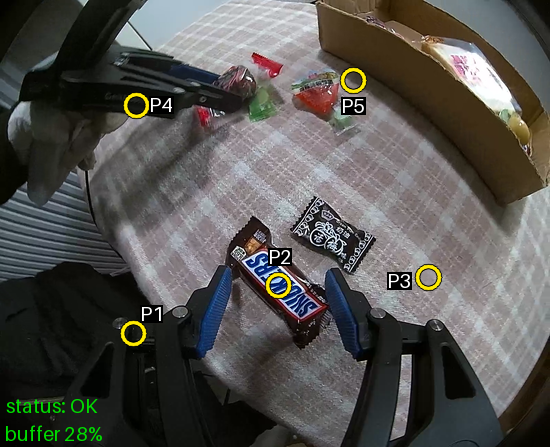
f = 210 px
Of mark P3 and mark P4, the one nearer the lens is mark P4.
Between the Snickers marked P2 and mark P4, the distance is 133 millimeters.
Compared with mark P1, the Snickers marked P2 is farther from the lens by 60 millimeters.
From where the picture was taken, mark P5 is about 162 millimeters away.
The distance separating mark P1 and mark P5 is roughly 242 millimeters.
